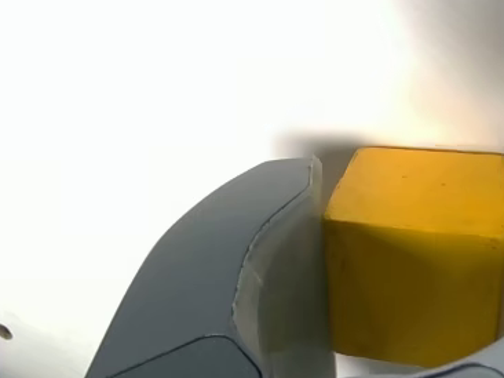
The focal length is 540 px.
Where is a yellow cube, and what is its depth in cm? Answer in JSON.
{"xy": [417, 273], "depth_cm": 11.6}
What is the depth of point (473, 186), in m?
0.126
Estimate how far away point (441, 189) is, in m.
0.125
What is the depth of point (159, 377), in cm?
7.0
